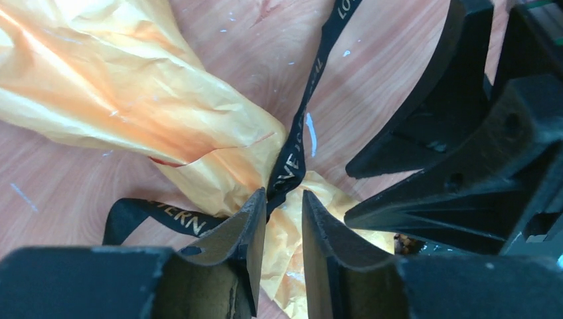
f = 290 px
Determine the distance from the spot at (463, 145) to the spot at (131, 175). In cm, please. roughly 19.3 cm
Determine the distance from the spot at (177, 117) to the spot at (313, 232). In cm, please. roughly 9.9 cm
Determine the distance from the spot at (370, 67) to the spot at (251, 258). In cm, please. roughly 20.3 cm
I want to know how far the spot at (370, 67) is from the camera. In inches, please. Looks like 9.2 in.
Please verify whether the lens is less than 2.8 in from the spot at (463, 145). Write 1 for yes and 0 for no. 0
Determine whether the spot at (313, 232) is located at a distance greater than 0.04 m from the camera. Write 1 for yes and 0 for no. 1
